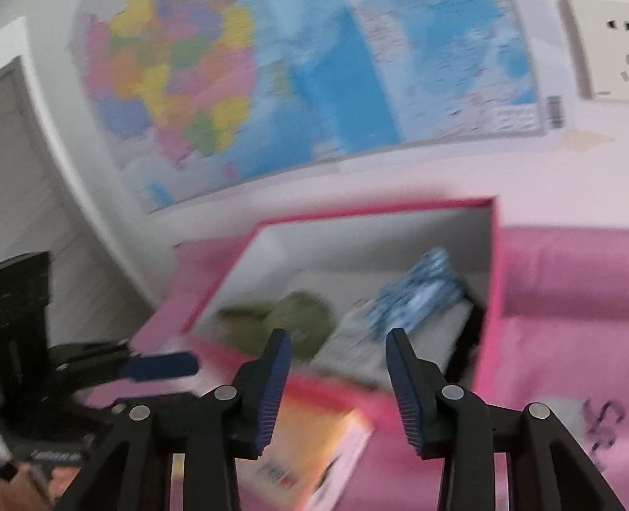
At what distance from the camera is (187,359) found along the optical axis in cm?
18.3

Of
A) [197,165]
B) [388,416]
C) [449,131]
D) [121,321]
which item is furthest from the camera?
[121,321]

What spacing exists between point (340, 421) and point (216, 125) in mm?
382

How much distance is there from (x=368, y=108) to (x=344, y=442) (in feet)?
0.923

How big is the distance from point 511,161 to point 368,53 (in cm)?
15.8

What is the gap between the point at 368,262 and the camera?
0.338 meters

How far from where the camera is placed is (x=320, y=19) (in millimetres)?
208

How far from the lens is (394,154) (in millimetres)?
271

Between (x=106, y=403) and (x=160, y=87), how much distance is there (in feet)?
1.781

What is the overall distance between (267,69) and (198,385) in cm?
32.1

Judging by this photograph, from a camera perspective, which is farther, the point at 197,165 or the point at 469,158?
the point at 197,165

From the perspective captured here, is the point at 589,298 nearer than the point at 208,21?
Yes

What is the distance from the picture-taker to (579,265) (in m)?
0.193

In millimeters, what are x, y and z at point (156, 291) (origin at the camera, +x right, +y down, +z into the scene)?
(-832, 184, 1395)

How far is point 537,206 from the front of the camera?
216 mm

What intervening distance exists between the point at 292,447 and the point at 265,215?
0.341 metres

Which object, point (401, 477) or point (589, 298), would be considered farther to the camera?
point (589, 298)

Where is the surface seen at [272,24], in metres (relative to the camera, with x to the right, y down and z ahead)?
(-0.048, -0.233, 0.232)

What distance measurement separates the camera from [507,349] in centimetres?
20.5

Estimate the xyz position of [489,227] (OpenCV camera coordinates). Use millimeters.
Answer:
(150, -25, 224)

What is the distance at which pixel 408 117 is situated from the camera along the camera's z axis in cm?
23.7

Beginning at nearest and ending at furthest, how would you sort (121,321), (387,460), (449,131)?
(387,460), (449,131), (121,321)

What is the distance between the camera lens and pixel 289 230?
362 millimetres
